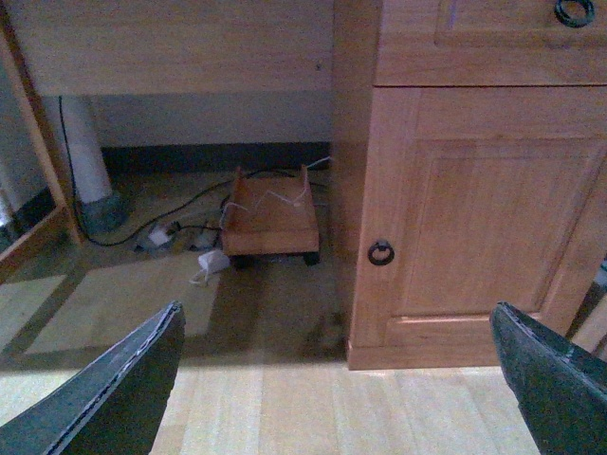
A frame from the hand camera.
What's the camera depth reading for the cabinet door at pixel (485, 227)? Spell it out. twenty-two inches
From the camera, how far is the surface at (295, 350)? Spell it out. thirty-one inches
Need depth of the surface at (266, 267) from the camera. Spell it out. forty-one inches
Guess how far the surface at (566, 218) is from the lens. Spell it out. twenty-two inches
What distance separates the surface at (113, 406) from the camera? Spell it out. three inches
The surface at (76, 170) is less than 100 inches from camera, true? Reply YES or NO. YES
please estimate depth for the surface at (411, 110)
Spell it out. eighteen inches
